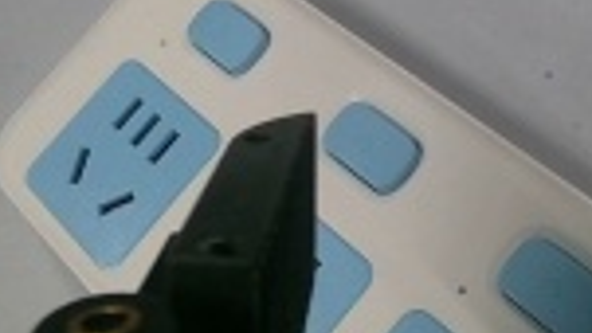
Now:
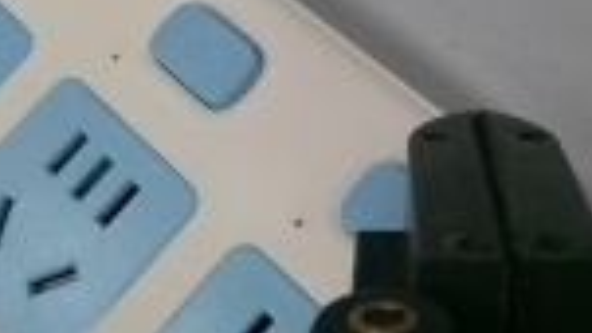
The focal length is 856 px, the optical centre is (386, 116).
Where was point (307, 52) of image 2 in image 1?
[459, 143]
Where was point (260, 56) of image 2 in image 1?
[419, 147]
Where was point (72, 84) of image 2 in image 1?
hidden
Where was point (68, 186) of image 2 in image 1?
hidden
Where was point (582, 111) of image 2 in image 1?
out of view
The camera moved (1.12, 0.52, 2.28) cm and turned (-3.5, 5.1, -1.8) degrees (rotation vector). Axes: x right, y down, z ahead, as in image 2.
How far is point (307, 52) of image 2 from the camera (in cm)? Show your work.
In image 1: (459, 143)
Lens distortion: small
Without the rotation = (459, 143) rotated by (3.5, -5.1, 1.8) degrees = (383, 92)
Disparity in x = 383 - 307 = 76 px
Pixels from centre = 383 - 386 = -3 px
Depth = (focal length · move right - pixels from centre · move ahead) / disparity = (856 · 1.12 - (-3) · 2.28) / 76 = (958.72 - (-6.84)) / 76 = 965.56 / 76 = 12.7 cm
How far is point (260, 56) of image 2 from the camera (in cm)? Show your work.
In image 1: (419, 147)
Lens distortion: small
Without the rotation = (419, 147) rotated by (3.5, -5.1, 1.8) degrees = (343, 94)
Disparity in x = 343 - 260 = 83 px
Pixels from centre = 343 - 386 = -43 px
Depth = (focal length · move right - pixels from centre · move ahead) / disparity = (856 · 1.12 - (-43) · 2.28) / 83 = (958.72 - (-98.04)) / 83 = 1056.76 / 83 = 12.7 cm
